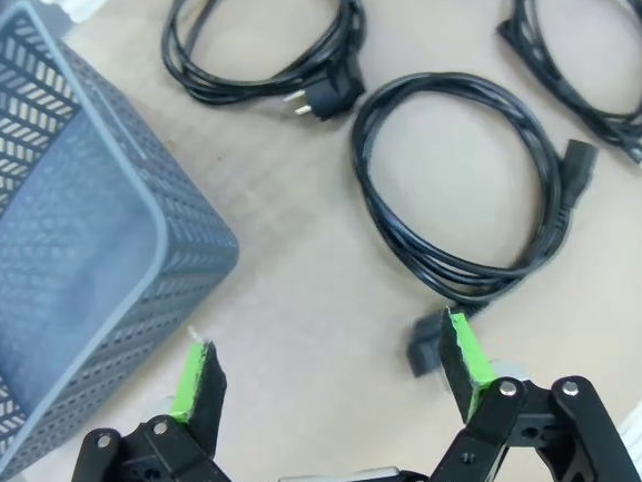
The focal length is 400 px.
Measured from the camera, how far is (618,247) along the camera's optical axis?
24.4cm

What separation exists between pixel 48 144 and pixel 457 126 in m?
0.343

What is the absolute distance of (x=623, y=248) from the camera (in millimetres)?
244

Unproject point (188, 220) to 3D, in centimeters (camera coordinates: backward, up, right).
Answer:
(-20.2, 1.0, -6.9)

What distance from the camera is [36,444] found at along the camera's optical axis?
193mm

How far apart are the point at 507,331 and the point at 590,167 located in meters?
0.125

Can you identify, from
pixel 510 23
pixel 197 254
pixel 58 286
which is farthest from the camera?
pixel 58 286

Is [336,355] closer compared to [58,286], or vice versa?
[336,355]

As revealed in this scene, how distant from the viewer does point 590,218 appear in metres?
0.248

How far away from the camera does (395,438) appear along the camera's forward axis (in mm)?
258

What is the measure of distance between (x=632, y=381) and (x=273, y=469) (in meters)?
0.288

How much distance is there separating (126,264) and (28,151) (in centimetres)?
14.5

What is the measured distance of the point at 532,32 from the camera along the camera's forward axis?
0.789 feet

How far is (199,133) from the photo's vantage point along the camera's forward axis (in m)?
0.287

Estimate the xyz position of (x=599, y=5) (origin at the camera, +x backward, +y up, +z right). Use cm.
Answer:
(-25.1, 20.9, 24.5)

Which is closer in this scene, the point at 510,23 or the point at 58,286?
the point at 510,23

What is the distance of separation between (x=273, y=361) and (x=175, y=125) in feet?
0.627

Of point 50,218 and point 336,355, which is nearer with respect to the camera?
point 336,355

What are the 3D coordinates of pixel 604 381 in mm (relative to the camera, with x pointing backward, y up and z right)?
(-240, -108, 215)

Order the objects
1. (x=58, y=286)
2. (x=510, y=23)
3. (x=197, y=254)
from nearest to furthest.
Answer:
(x=197, y=254) < (x=510, y=23) < (x=58, y=286)

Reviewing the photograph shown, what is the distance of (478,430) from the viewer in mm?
81

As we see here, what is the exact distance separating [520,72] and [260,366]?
287mm

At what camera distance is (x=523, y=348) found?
25.1cm
